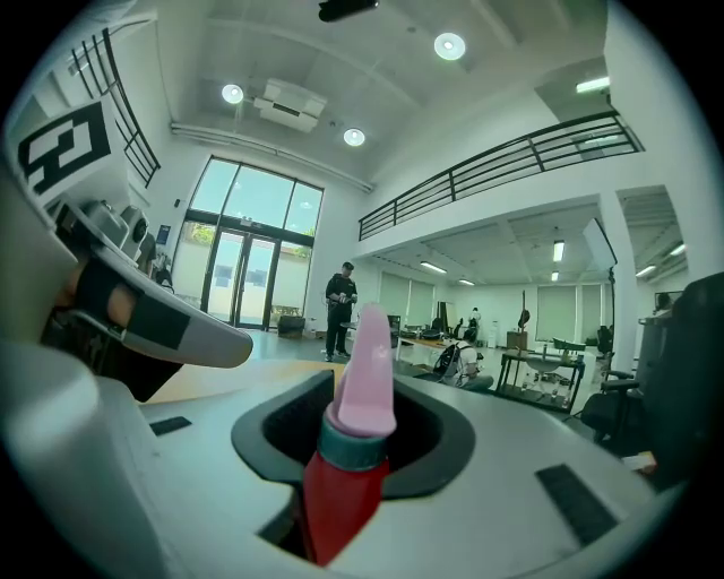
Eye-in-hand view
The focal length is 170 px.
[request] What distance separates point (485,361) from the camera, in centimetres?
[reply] 355.3 centimetres
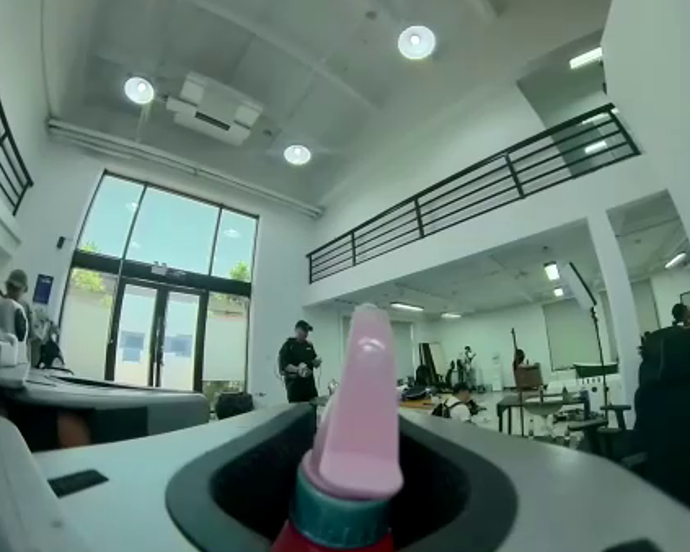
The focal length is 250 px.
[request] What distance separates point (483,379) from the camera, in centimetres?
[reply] 613.8 centimetres
